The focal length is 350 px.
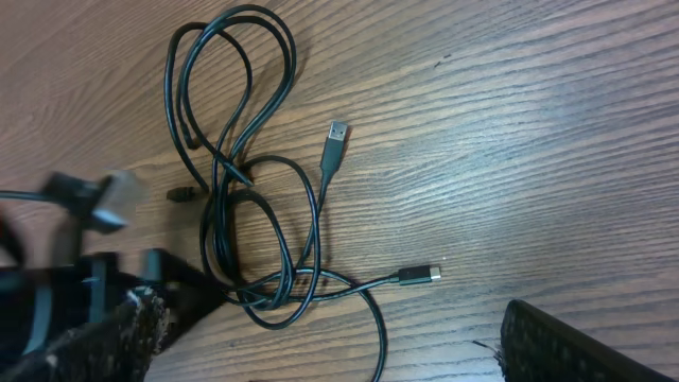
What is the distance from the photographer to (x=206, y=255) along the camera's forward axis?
33.4 cm

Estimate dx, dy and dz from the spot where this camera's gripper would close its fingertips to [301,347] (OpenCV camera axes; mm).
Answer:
(-29, 99, 195)

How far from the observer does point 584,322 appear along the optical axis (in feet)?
0.675

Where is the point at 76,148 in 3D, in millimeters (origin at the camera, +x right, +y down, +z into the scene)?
(-329, -52, 433)

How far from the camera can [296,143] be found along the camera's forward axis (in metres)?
0.293

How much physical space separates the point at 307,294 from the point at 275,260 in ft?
0.161

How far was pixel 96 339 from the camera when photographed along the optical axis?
6.9 cm

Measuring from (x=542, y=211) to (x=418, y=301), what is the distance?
0.337ft

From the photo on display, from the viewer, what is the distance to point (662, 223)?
191 mm

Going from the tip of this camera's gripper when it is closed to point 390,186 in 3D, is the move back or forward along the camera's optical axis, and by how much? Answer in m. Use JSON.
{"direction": "forward", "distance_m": 0.163}

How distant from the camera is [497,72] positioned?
0.227m

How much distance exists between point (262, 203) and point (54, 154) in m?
0.354

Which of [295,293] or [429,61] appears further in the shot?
[295,293]

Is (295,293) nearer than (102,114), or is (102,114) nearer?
(295,293)

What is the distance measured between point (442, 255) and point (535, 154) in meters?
0.089

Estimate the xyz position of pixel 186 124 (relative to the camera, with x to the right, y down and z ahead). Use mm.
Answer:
(-144, -62, 330)

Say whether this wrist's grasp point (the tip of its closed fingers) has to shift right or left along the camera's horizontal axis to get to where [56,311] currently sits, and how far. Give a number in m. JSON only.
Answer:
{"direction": "left", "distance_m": 0.163}

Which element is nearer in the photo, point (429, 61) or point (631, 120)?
point (631, 120)

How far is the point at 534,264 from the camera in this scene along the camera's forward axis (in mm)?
217

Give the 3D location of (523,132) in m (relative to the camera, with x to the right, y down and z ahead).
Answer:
(0.120, -0.037, 0.221)

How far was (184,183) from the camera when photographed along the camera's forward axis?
13.76 inches

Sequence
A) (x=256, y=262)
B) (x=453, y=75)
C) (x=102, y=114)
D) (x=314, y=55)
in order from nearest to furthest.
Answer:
1. (x=453, y=75)
2. (x=314, y=55)
3. (x=256, y=262)
4. (x=102, y=114)

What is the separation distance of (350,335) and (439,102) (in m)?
0.189

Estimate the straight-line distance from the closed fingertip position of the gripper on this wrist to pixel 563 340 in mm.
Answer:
53

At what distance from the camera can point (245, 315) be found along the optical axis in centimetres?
31.5

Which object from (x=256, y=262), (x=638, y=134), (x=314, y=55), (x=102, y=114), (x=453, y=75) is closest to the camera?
(x=638, y=134)

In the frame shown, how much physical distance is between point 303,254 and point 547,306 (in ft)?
0.576
